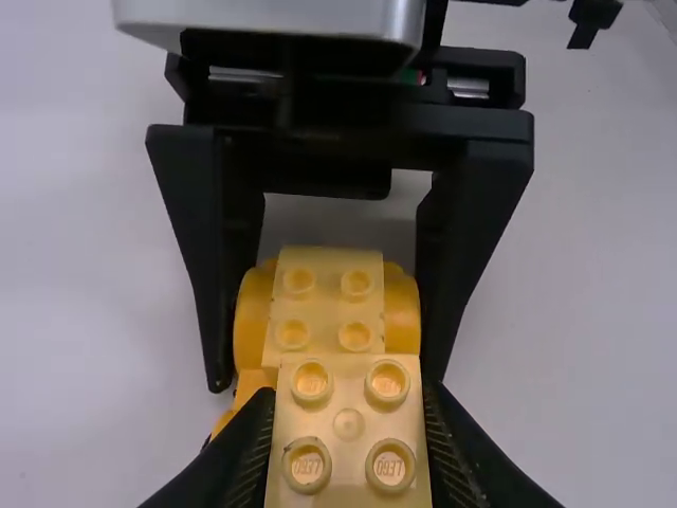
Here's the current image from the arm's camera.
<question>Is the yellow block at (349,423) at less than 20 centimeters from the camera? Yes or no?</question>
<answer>Yes</answer>
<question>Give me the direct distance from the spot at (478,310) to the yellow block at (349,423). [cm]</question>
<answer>9.2 centimeters</answer>
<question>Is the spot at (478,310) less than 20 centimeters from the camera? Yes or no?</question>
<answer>Yes</answer>
